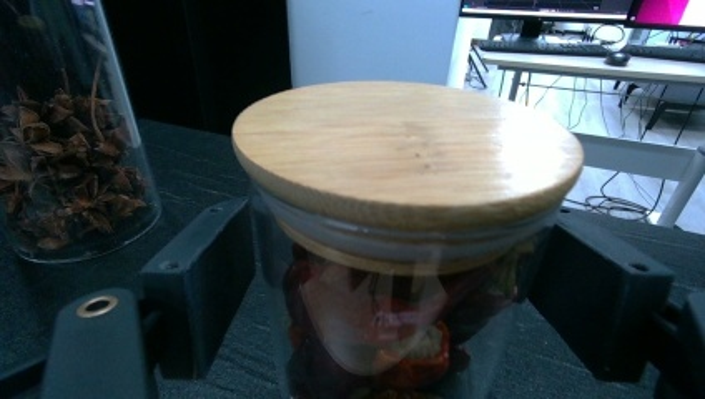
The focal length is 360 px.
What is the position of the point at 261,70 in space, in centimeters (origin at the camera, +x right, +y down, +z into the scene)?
(-33.1, -47.6, 132.4)

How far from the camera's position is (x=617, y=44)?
49.71 inches

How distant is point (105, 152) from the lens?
0.140 metres

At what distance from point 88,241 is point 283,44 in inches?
50.42

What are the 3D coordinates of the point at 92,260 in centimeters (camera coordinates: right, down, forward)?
(-10.8, 2.5, 14.9)

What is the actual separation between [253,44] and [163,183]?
1229 millimetres

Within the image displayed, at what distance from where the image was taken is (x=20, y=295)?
0.433ft

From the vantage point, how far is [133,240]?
0.158 metres

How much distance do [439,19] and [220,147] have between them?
5.349ft

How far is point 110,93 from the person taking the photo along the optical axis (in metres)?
0.136

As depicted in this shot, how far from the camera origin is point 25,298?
0.131 metres

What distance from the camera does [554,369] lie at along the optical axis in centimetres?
11.2

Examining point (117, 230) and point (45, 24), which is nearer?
point (45, 24)

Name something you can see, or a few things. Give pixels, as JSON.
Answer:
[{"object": "short jar", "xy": [399, 250]}]

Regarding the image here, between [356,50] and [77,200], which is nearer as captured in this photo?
[77,200]

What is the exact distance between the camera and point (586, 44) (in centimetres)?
124.7

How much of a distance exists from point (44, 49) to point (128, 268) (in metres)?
0.082

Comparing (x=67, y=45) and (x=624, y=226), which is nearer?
(x=67, y=45)
